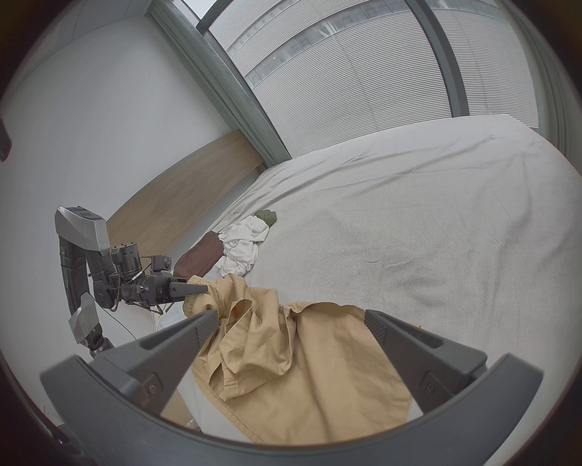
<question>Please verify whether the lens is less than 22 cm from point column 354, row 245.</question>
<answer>No.</answer>
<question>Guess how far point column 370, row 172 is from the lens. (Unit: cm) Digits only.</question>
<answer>49</answer>
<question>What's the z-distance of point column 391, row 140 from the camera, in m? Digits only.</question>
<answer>0.61</answer>
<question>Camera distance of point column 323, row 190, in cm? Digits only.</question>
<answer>56</answer>
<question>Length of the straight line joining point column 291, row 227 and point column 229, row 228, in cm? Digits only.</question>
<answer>30</answer>
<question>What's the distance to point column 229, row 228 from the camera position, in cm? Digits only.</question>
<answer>65</answer>
